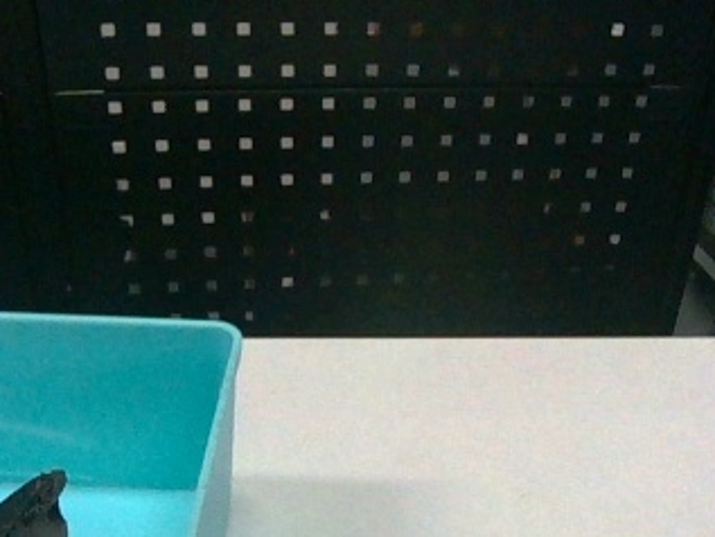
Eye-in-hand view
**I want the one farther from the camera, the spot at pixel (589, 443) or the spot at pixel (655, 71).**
The spot at pixel (655, 71).

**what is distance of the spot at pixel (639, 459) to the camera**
About 50.5 centimetres.

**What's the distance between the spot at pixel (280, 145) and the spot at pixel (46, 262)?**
About 24.8 centimetres.

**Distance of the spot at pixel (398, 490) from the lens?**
About 47.3 centimetres.

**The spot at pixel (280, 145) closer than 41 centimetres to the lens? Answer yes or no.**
No.

